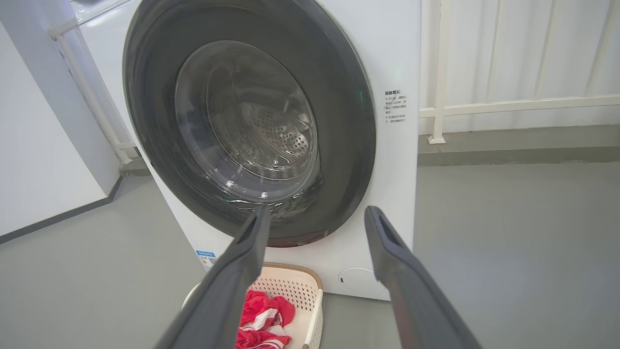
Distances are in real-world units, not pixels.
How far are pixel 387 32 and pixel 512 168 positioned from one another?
996 mm

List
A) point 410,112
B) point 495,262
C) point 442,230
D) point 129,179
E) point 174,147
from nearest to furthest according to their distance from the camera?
point 410,112
point 174,147
point 495,262
point 442,230
point 129,179

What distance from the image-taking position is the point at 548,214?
27.46 inches

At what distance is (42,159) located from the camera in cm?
119.4

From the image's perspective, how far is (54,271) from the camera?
2.909 ft

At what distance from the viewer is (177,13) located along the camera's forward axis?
0.324m

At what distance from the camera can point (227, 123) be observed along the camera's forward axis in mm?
468

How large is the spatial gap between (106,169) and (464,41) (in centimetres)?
202.0

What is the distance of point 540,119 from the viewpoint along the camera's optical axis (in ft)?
3.316

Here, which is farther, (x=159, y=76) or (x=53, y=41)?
(x=53, y=41)

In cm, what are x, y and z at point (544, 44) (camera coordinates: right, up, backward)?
(84.2, 45.8, -78.9)

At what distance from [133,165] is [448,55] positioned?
77.16 inches

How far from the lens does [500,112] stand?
1.038 m

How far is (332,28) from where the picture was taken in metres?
0.270

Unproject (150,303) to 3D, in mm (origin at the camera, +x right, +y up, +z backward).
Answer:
(-458, -378, -671)

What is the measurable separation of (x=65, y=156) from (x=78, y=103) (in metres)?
0.355

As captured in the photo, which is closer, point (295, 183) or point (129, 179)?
point (295, 183)

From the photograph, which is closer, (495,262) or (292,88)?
(292,88)

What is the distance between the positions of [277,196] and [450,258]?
50.5cm

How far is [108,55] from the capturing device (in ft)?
1.367

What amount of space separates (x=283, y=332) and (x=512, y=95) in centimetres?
120.6

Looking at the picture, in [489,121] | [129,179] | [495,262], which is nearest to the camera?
[495,262]

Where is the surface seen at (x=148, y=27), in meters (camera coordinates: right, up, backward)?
(-0.240, 0.218, -0.344)
